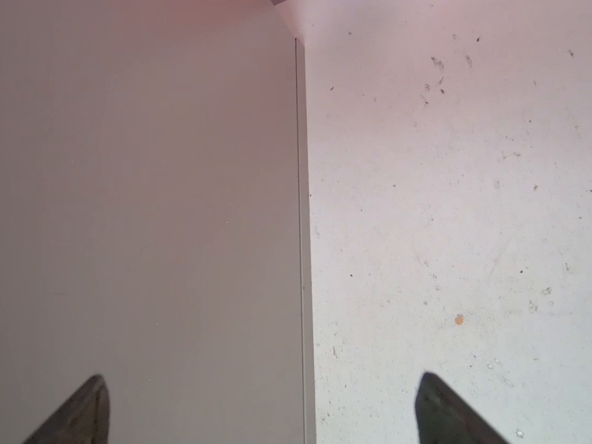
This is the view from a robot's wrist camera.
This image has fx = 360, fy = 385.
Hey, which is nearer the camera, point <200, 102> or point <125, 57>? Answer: point <125, 57>
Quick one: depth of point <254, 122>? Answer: 31.3 cm
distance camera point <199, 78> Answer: 24.3 cm
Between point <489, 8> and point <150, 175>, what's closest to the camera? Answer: point <150, 175>
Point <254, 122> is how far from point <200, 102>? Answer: 7.7 cm
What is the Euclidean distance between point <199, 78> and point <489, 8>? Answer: 29.5 cm
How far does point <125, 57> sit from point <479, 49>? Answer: 32.3 cm
